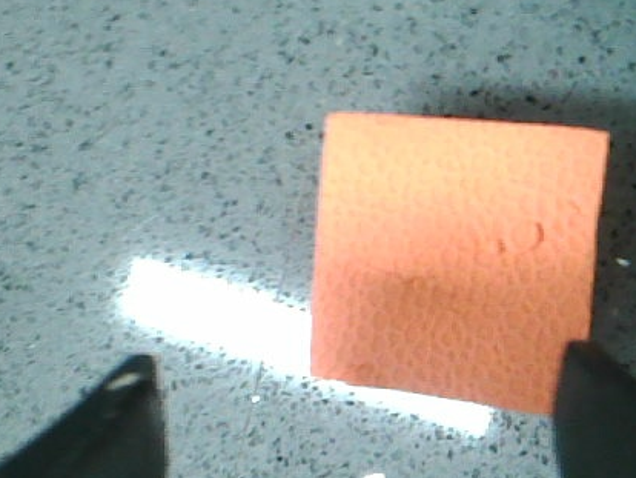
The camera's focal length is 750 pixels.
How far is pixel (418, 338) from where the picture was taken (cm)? 15.9 cm
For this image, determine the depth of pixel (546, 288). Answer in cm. 15.0 cm
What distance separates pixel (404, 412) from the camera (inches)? 8.8 in
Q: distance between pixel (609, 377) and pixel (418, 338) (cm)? 6.2 cm
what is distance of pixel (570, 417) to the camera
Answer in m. 0.105 m
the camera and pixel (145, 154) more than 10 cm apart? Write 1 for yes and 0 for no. 1
